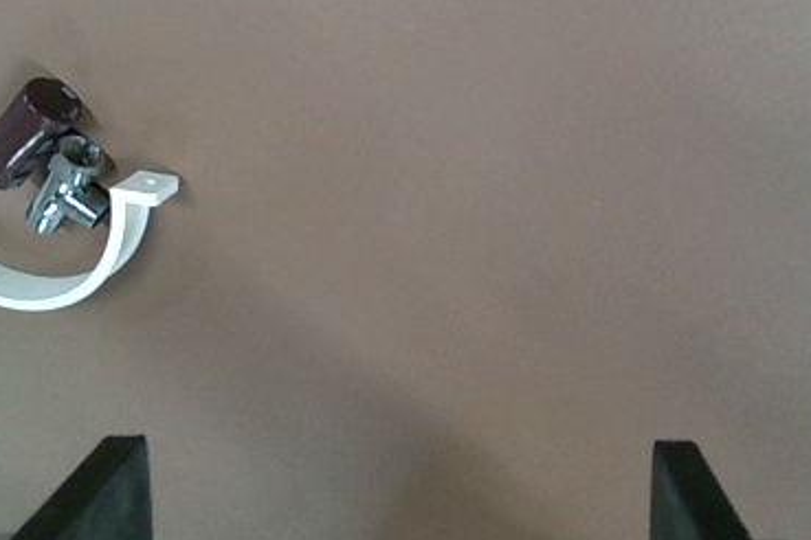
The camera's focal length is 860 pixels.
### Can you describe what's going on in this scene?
A dark maroon cylinder, a shiny metal fitting and a curved white piece sit close together at the left of a plain brownish surface. The rest of the surface is mostly empty, and two dark gripper fingers show at the bottom corners.

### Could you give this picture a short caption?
Hardware pieces on a brown surface

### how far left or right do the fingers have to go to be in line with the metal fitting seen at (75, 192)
left by 18.8 centimetres

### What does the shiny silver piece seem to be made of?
It looks like it's made of polished metal.

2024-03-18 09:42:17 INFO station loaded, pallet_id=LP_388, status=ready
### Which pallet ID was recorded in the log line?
The recorded pallet ID is LP_388.

